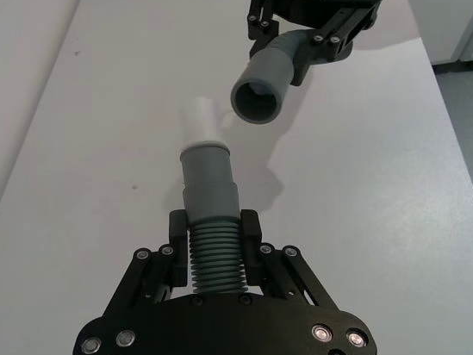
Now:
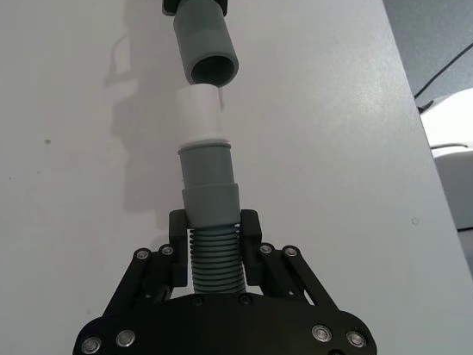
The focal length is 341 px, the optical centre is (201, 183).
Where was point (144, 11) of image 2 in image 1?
hidden
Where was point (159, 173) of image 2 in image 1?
hidden
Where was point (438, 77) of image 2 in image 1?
out of view
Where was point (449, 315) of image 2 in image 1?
out of view
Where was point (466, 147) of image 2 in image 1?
out of view
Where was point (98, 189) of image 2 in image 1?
hidden
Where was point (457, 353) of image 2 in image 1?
out of view
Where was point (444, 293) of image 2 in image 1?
out of view
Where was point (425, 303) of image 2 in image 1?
out of view
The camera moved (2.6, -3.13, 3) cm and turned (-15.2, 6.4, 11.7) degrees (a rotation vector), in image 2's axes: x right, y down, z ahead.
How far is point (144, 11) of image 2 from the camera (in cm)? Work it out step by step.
Match in image 1: hidden, so can't triangulate
Estimated depth ≈ 29.4 cm
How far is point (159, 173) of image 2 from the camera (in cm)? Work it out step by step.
Match in image 1: hidden, so can't triangulate
Estimated depth ≈ 24.1 cm
